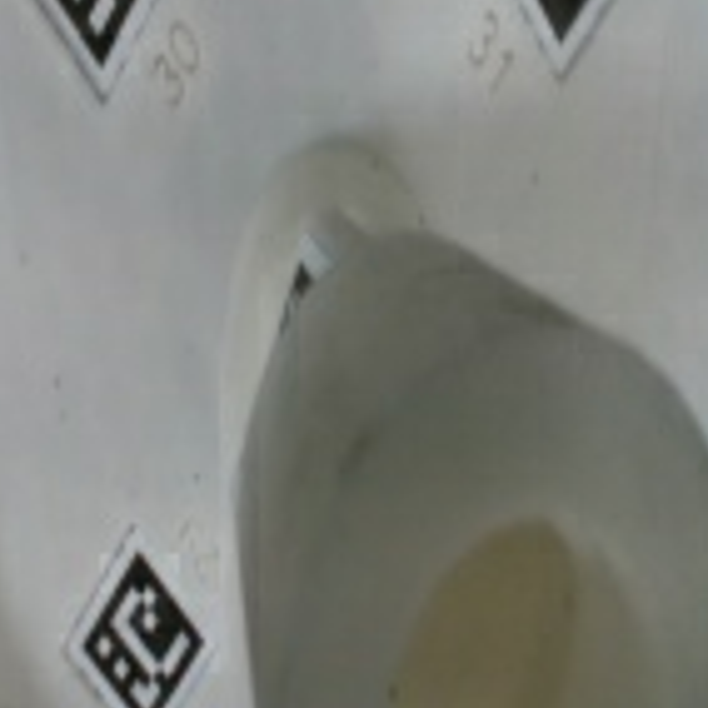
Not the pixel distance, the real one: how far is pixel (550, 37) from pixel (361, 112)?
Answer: Best guess: 3.6 centimeters.
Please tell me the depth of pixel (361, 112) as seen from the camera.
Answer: I'd estimate 15.4 centimeters.
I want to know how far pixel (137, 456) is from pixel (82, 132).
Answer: That's roughly 4.0 centimeters.
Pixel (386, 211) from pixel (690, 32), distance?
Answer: Roughly 6.0 centimeters.
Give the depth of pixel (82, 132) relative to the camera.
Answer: I'd say 15.1 centimeters.
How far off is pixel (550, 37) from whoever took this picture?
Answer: Depth: 15.3 centimeters.
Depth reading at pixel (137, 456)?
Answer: About 16.5 centimeters.
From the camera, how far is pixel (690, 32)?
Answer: About 15.4 centimeters.
